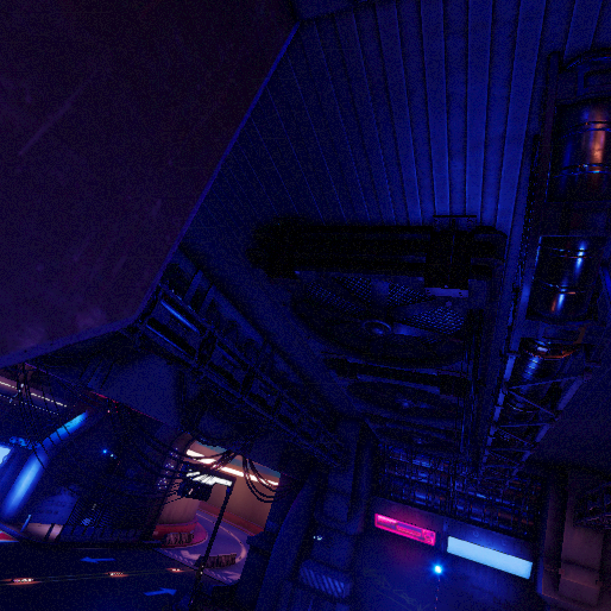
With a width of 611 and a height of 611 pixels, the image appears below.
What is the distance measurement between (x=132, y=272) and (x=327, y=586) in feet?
83.0

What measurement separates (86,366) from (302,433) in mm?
9954

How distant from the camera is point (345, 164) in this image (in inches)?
272

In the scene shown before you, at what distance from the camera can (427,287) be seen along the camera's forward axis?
283 inches

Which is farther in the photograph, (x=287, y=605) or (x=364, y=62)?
(x=287, y=605)

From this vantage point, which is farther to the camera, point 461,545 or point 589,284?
point 461,545

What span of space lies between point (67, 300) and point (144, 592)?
27.1 metres

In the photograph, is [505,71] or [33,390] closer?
[505,71]

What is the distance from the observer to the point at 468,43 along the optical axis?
4.74 m

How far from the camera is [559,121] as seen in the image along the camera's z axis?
14.6 feet

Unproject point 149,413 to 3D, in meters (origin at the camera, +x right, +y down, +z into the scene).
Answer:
(-5.66, 3.94, 13.78)

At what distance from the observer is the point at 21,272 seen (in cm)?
224

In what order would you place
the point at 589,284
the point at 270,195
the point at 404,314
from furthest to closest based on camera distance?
the point at 404,314 > the point at 270,195 > the point at 589,284

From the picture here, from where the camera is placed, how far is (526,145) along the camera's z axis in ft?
18.3

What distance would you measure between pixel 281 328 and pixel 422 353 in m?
5.68

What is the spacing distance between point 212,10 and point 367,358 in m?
9.56

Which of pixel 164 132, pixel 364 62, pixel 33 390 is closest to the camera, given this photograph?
pixel 164 132

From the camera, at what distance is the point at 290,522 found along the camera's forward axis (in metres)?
24.0

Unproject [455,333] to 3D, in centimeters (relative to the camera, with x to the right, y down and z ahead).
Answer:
(388, 74, 969)

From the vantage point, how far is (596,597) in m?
17.4

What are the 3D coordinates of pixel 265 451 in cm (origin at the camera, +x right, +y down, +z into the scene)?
(-227, 842, 2157)

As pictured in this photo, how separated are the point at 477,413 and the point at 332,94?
38.9 feet

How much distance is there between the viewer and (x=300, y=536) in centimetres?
2344
